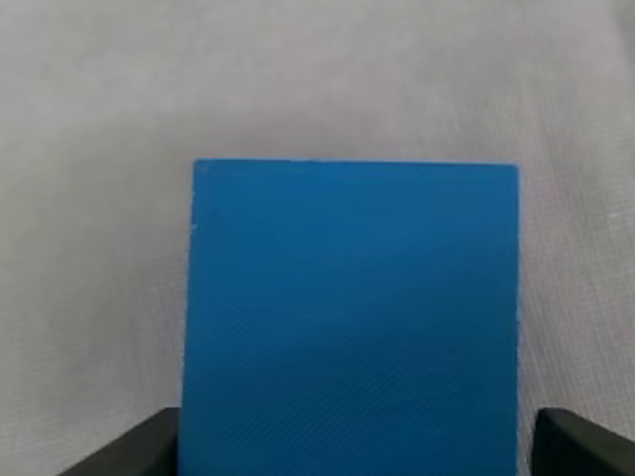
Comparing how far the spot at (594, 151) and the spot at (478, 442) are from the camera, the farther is the spot at (594, 151).
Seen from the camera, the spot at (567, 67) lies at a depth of 131 millimetres.
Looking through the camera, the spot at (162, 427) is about 93 millimetres away.
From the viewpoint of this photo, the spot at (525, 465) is 116 millimetres away.
